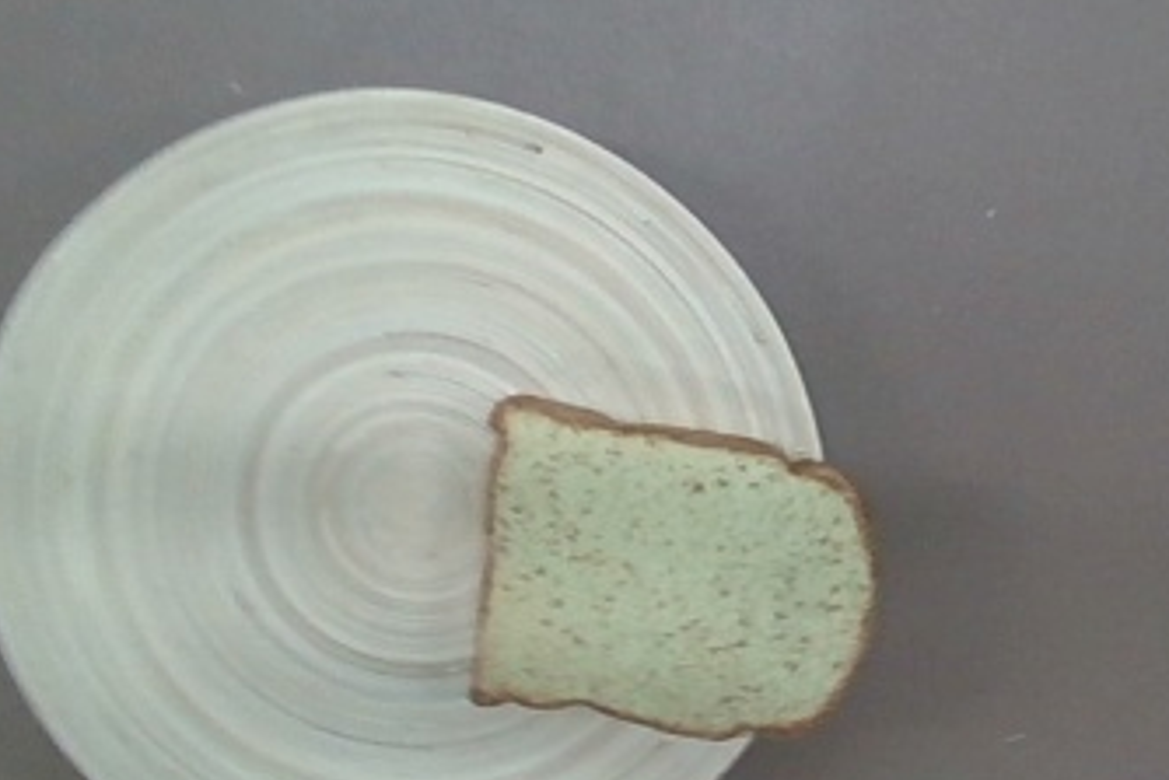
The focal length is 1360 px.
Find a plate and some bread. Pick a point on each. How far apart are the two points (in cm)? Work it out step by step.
Plate: pixel (250, 369), depth ≈ 48.9 cm
Bread: pixel (677, 585), depth ≈ 48.6 cm
Gap in the image plane ≈ 17.3 cm
Depth gap = 48.9 - 48.6 = 0.3 cm
Distance = sqrt(gap in the image plane^2 + depth gap^2) = sqrt(17.3^2 + 0.3^2) = 17.3 cm
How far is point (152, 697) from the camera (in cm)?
50.0
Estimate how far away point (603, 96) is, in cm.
49.7
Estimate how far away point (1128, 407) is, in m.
0.53
